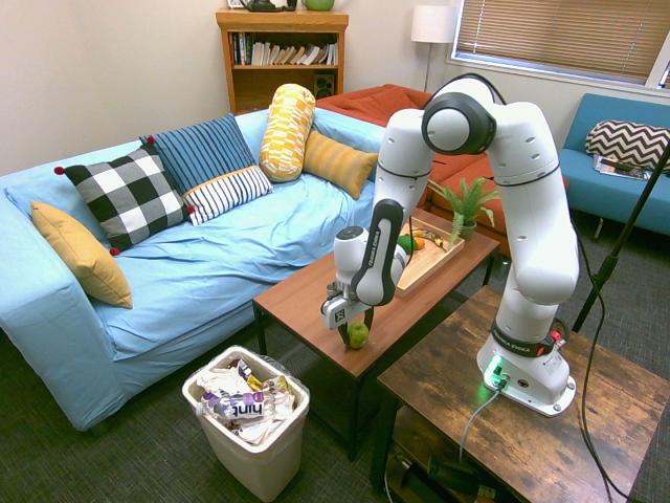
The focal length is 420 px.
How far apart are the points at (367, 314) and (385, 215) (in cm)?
39.7
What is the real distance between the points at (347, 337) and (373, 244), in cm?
36.4
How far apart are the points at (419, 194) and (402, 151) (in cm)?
10.3
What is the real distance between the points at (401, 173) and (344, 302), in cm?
38.7
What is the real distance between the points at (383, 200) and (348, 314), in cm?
37.1
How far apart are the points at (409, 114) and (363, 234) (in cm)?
30.5
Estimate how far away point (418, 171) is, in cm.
82.8
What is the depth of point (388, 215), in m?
0.85
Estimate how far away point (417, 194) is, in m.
0.86
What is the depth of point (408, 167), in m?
0.82
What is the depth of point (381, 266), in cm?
89.4
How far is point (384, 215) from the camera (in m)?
0.85
